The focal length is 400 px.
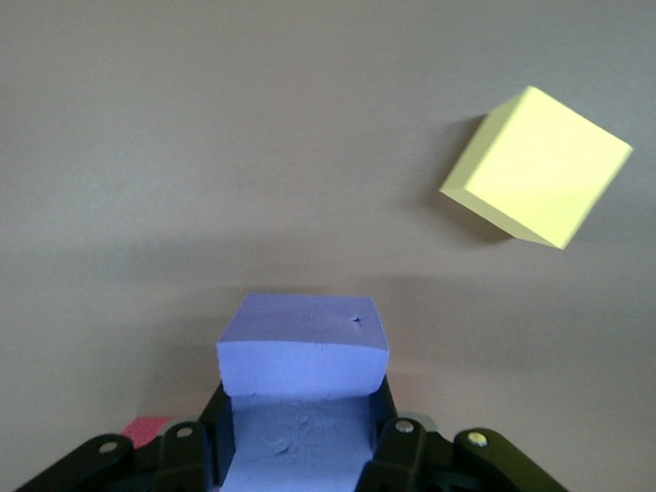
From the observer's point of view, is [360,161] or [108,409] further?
[108,409]

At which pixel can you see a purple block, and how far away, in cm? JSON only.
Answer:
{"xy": [301, 359], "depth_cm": 13.5}

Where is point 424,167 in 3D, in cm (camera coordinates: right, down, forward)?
(6.3, -5.3, 26.4)

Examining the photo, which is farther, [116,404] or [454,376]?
[116,404]

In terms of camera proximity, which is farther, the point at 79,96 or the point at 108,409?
the point at 108,409

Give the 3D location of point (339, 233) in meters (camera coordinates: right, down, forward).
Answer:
(0.006, -0.010, 0.273)

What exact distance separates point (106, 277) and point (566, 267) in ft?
1.066

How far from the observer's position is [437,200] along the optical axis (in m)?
0.266

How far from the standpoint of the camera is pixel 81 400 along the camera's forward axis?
302 mm

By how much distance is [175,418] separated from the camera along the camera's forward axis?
29.8cm

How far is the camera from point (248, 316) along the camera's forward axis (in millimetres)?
159

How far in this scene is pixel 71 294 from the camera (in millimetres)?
293

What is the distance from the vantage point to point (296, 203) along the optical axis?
0.897 ft

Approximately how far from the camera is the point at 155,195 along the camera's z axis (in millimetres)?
280

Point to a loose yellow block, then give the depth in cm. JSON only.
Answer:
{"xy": [539, 170], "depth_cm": 20.1}

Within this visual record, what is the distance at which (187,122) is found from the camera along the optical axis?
27.3 centimetres

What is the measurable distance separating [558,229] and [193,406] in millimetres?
272

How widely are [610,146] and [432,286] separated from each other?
0.130 m

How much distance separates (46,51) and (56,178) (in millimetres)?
88
